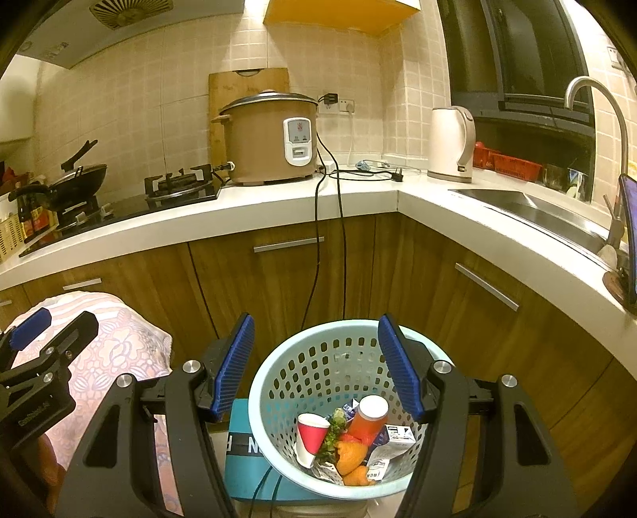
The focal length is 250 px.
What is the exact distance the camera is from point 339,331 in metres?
0.37

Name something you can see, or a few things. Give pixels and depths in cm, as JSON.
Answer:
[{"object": "orange bottle", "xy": [368, 420], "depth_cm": 35.1}, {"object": "pale-blue perforated trash basket", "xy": [319, 359], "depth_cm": 37.8}, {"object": "red paper cup", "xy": [311, 436], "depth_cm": 31.0}, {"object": "carton", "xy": [392, 444], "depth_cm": 28.7}]

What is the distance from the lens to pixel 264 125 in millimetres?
508

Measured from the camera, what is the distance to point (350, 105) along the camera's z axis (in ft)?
3.03

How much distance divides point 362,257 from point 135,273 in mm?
507

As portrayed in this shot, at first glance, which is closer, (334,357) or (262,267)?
(334,357)

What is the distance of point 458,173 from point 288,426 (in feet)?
2.54

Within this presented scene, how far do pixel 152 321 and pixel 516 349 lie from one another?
0.71 m

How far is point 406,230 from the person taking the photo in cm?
52.4

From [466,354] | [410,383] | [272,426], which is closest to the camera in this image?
[410,383]

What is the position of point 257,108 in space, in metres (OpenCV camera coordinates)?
(-0.142, -0.354, 0.487)

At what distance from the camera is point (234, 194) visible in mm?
512

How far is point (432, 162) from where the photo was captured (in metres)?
0.69

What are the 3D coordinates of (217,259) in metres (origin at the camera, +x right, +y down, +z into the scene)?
(-0.198, 0.001, 0.456)

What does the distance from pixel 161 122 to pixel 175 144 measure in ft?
0.40

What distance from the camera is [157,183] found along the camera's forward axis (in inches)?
23.86

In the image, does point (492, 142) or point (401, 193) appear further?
point (492, 142)

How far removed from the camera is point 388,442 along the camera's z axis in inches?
11.23
